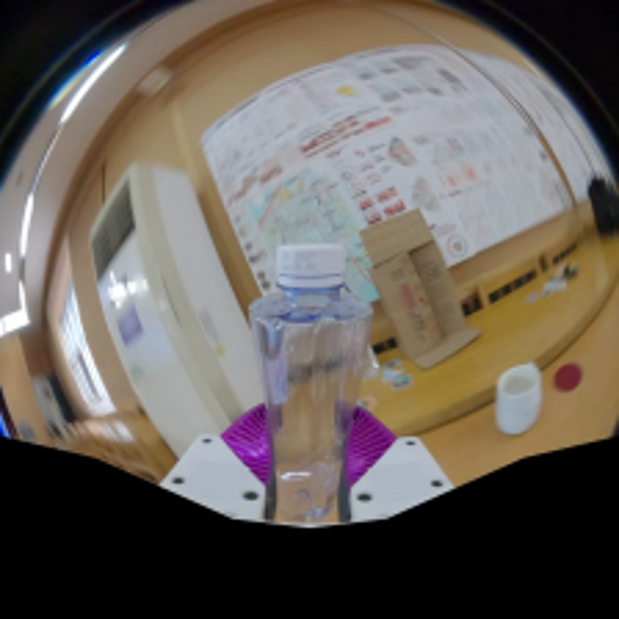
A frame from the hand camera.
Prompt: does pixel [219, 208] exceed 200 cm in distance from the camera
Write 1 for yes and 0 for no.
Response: 0

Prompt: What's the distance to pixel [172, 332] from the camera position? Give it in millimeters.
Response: 653 mm

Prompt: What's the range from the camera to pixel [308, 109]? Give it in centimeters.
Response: 79.4 cm

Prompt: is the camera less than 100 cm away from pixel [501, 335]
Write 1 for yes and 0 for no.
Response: 1

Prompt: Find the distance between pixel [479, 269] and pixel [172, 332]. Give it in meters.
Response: 1.093 m

